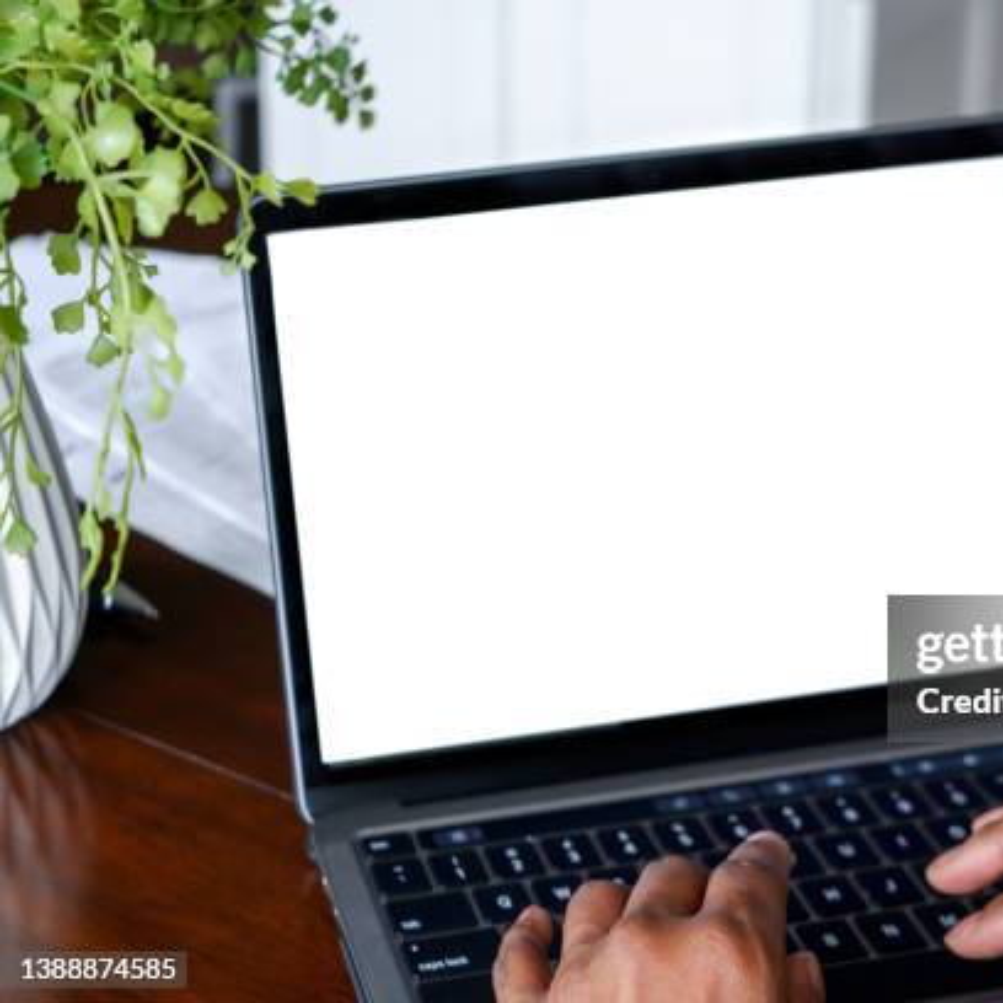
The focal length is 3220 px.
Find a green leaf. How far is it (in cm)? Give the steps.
Location: (158, 190)
Edges: (148, 234), (168, 151)
Size in pixels = √((168 − 148)² + (234 − 151)²) = 85 px
True size ≈ 2.4 cm
Distance from the camera = focal length × true size / size in pixels = 3220 × 2.4 / 85 = 90.9 cm
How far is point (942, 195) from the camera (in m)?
1.210
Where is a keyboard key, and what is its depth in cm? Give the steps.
Location: (453, 955)
Edges: (406, 959), (495, 947)
Size in pixels = √((495 − 406)² + (959 − 947)²) = 90 px
True size ≈ 2.9 cm
Distance from the camera = focal length × true size / size in pixels = 3220 × 2.9 / 90 = 103.8 cm
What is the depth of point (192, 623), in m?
1.255
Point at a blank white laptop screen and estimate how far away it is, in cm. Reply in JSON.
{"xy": [660, 446], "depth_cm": 118.1}
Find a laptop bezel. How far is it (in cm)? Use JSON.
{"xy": [623, 183], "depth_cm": 117.0}
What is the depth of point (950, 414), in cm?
121.0
